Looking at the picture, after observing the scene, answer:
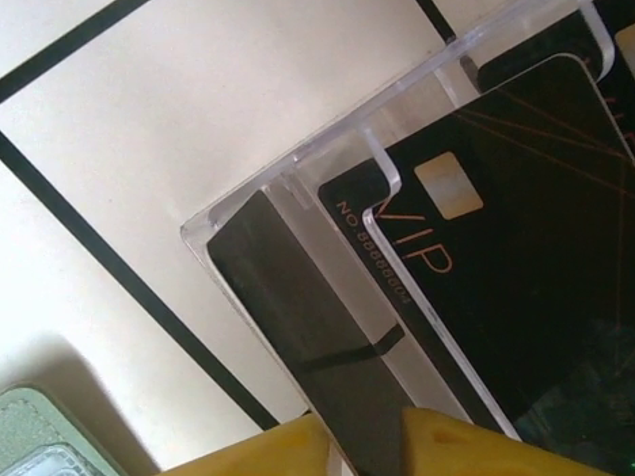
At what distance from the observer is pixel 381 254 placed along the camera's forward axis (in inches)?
3.94

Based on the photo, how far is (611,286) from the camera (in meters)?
0.080

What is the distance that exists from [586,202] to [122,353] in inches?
3.91

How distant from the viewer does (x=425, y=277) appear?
0.320 feet

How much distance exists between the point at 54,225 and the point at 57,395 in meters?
0.037

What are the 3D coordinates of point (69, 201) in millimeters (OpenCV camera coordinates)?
(-53, -8, 118)

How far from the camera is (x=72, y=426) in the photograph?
118 millimetres

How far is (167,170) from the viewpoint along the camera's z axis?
123mm

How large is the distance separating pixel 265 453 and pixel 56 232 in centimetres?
7.2

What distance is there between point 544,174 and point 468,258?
0.020 metres

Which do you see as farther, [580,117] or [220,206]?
[220,206]

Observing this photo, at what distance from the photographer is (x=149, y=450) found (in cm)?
12.4

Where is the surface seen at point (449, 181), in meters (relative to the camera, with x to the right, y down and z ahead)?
(0.022, -0.009, 0.086)

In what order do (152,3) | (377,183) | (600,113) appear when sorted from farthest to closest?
(152,3)
(377,183)
(600,113)

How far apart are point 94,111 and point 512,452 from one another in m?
0.105

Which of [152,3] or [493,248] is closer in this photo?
[493,248]

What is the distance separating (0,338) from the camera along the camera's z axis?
0.116 m

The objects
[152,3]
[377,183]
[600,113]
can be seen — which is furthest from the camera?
[152,3]

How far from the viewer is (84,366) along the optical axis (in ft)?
0.393

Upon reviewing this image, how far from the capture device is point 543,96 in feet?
0.234

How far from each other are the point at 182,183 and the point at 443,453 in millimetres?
82

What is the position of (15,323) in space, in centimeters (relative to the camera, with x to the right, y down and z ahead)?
(-6.3, 1.8, 11.6)

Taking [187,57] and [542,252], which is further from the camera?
[187,57]
